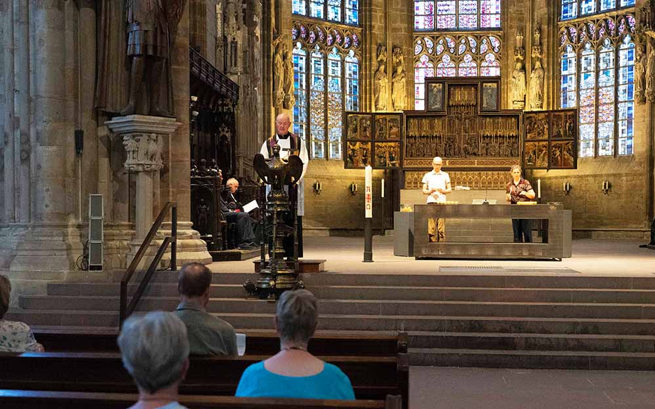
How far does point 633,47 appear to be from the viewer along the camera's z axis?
2552cm

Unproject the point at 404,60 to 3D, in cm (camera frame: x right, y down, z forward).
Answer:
(254, -478, 2789)

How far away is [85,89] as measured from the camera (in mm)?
11023

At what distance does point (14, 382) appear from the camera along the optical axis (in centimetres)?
451

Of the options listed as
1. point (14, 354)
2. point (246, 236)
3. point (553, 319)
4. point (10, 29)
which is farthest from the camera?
point (246, 236)

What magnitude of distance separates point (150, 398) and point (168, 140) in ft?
30.7

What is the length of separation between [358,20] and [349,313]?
20093mm

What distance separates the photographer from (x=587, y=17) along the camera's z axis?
26.5m

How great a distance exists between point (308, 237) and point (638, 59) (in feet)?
36.3

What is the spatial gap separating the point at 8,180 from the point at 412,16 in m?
19.5

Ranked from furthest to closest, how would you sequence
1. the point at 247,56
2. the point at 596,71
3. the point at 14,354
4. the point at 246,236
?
the point at 596,71
the point at 247,56
the point at 246,236
the point at 14,354

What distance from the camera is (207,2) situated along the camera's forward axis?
17.3 metres

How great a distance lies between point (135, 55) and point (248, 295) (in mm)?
3505

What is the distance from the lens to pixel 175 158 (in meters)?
11.7

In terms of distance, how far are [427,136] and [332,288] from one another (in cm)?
1455

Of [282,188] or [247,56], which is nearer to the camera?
[282,188]

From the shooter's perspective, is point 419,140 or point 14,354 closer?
point 14,354

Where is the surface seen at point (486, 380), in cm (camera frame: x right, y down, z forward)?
(145, 160, 766)

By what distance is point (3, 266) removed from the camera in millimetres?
10766

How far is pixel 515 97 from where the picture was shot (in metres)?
27.0

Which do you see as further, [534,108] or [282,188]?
[534,108]

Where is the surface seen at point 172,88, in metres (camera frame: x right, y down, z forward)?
(-2.11, -1.58, 11.48)

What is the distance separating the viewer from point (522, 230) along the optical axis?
1424 centimetres
